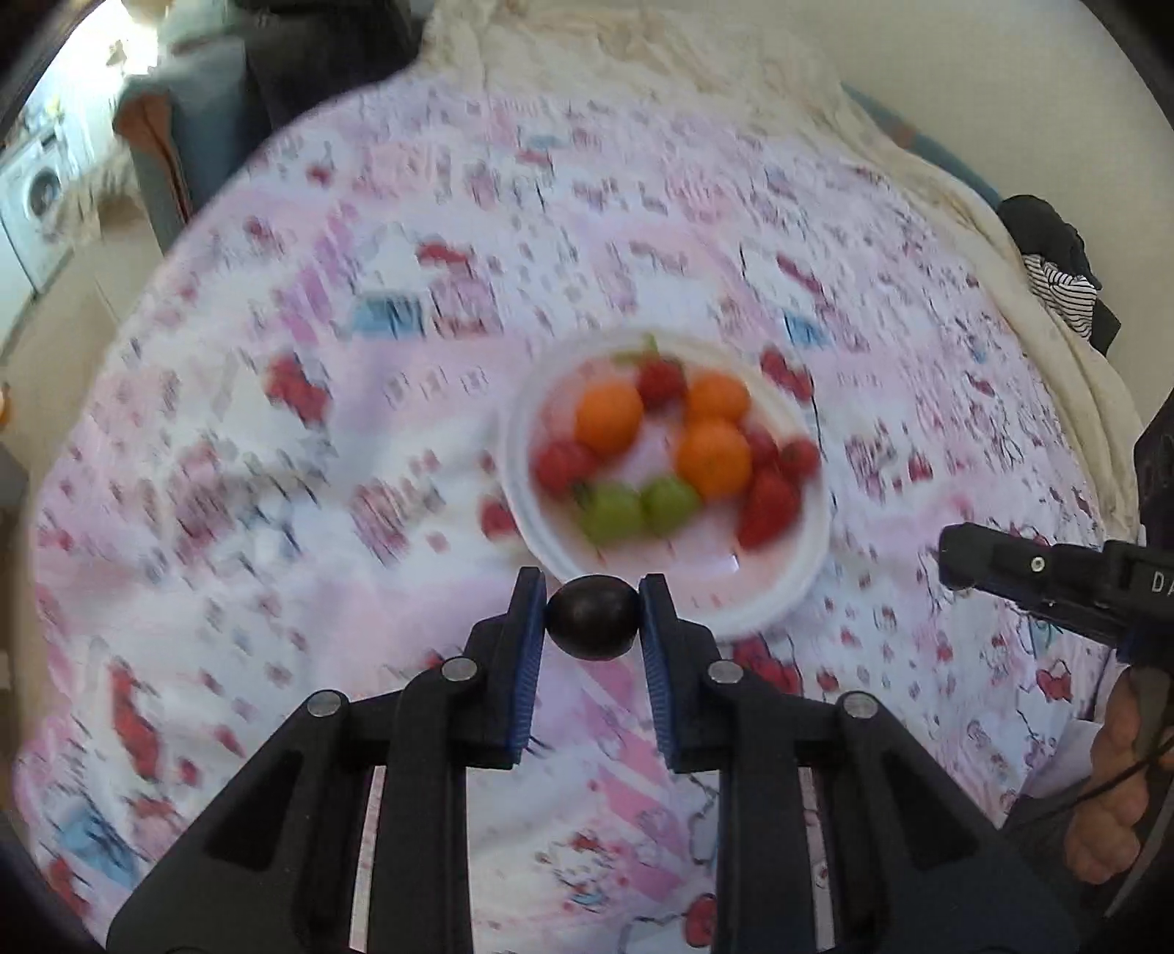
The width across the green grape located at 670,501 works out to 3.0 cm.
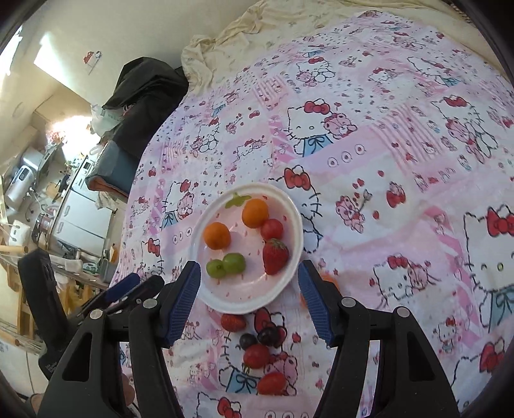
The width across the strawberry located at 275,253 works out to 3.3 cm.
